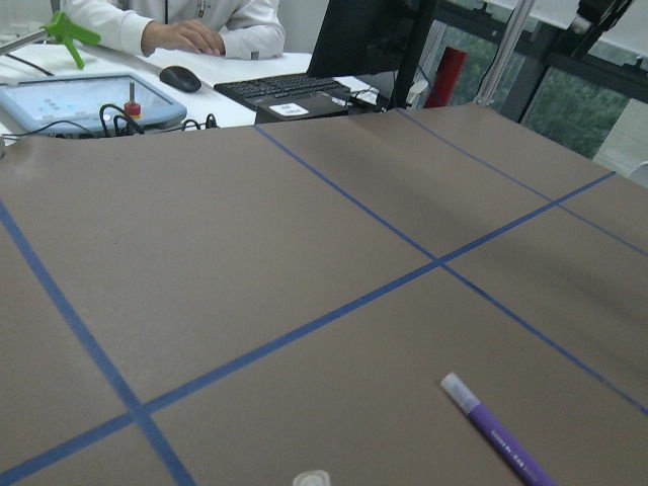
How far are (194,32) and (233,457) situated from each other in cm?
111.7

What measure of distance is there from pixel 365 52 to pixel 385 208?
57.7cm

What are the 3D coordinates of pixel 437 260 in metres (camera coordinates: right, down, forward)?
(0.145, 0.020, 0.598)

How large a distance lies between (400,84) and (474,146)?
297 mm

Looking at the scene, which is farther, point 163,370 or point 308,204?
point 308,204

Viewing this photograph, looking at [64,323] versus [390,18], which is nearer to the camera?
[64,323]

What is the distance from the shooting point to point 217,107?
1078 millimetres

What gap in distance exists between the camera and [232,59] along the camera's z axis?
1.419 meters

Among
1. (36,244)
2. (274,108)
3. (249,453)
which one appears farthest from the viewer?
(274,108)

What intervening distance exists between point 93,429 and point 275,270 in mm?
231

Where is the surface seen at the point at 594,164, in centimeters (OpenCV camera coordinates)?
(64.4, -19.2, 111.7)

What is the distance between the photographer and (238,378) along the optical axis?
376 mm

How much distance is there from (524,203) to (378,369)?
1.767 feet

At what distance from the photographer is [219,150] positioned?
2.241 feet

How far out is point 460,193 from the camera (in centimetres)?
78.6

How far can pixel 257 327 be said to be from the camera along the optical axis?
42.5cm

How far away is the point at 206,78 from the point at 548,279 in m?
0.969

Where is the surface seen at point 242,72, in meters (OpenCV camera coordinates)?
(-0.231, -0.489, 1.330)

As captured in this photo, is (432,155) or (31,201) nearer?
(31,201)

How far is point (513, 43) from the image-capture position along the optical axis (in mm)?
1199

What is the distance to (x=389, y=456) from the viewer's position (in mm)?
355

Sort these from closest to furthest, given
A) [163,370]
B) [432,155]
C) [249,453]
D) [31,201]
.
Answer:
[249,453] < [163,370] < [31,201] < [432,155]

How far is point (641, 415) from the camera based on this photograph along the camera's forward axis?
464 mm
